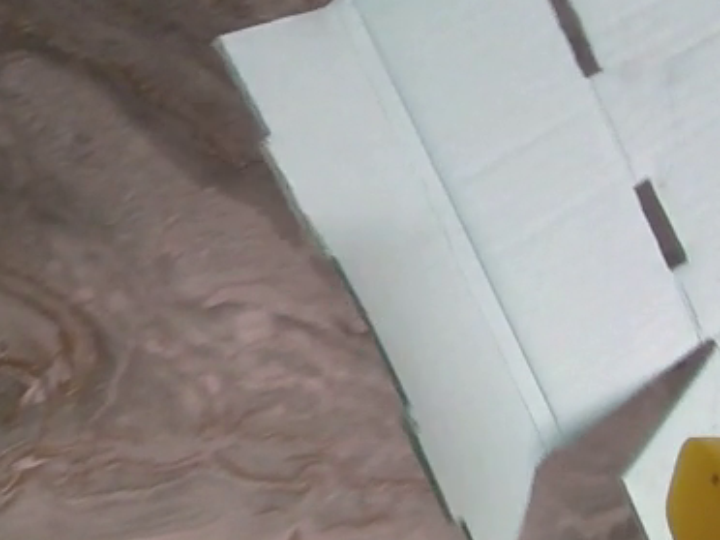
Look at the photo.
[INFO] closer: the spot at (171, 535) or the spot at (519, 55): spot at (519, 55)
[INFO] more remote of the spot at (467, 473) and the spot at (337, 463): spot at (337, 463)
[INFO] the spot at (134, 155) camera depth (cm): 31.5
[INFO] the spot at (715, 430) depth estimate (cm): 17.0
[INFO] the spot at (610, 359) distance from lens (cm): 15.9
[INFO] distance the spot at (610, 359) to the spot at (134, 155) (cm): 22.3
